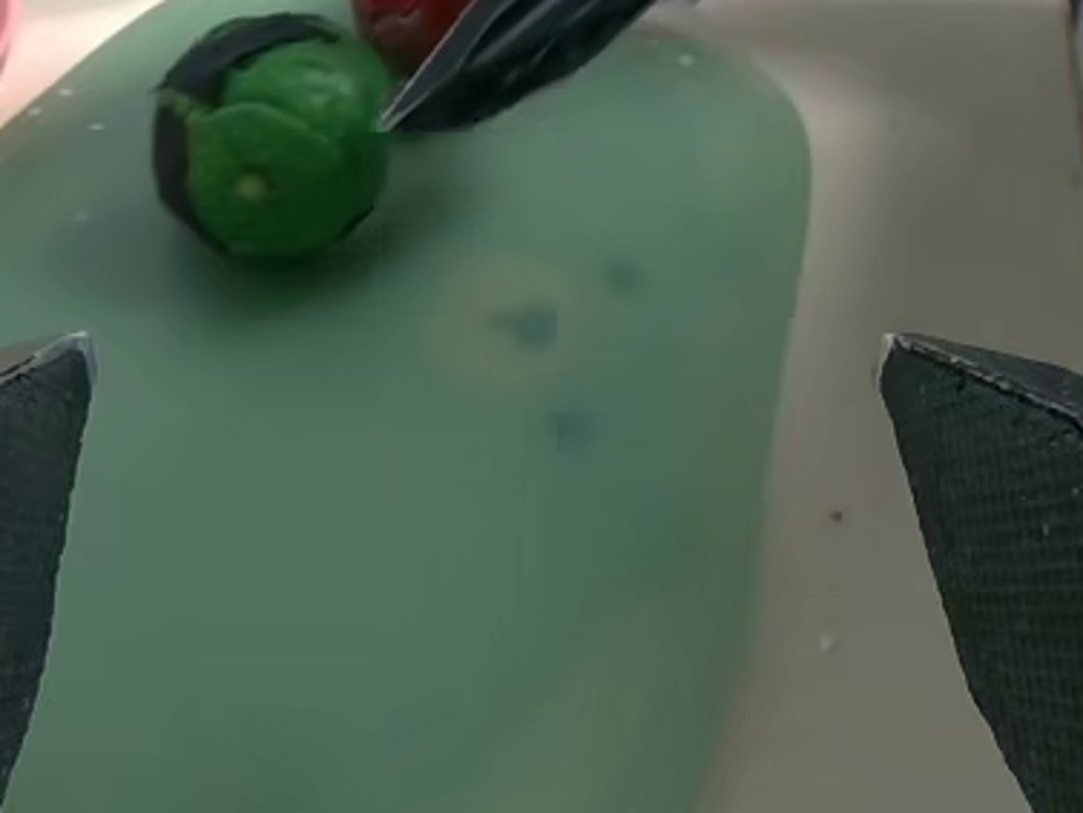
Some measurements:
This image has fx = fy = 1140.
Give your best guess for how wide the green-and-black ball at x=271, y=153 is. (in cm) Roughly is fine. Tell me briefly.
It measures about 5 centimetres.
